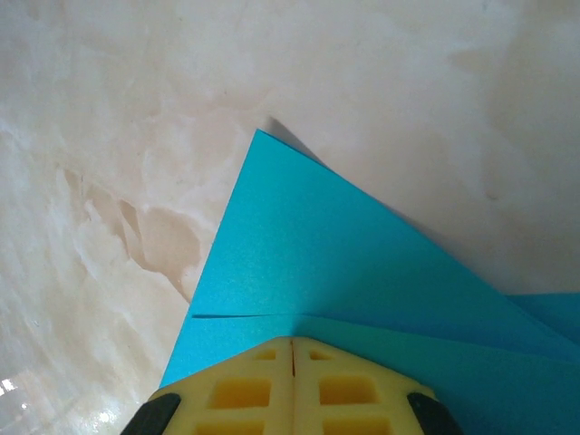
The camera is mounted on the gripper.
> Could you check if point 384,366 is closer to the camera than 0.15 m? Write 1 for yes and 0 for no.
1
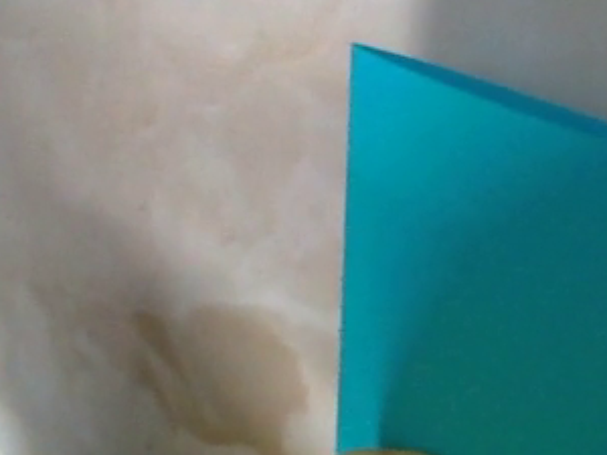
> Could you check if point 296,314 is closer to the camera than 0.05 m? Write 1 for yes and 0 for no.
0
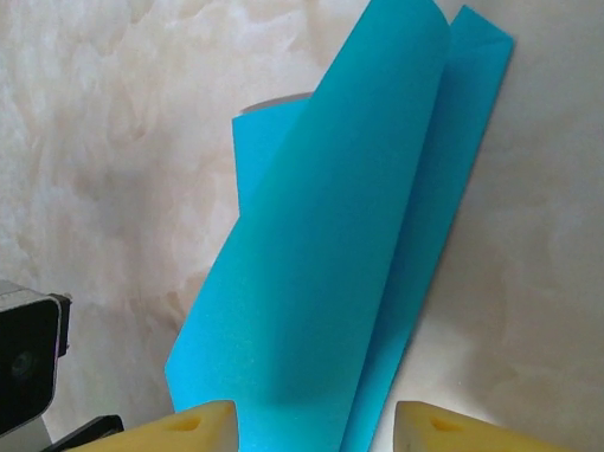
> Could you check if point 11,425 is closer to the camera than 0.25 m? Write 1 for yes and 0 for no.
1
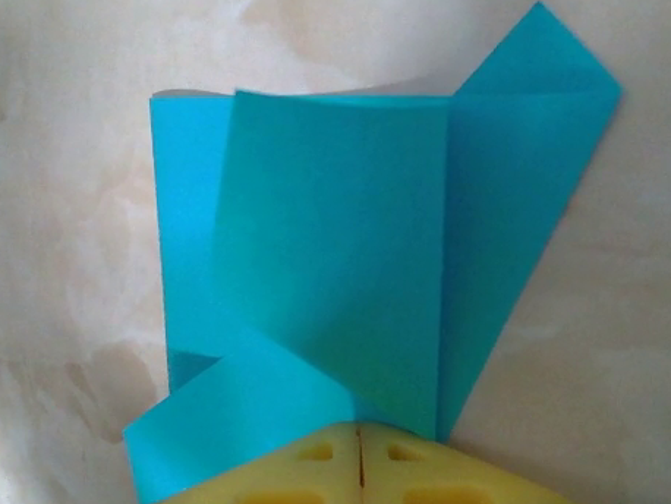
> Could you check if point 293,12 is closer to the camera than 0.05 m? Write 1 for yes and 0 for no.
0
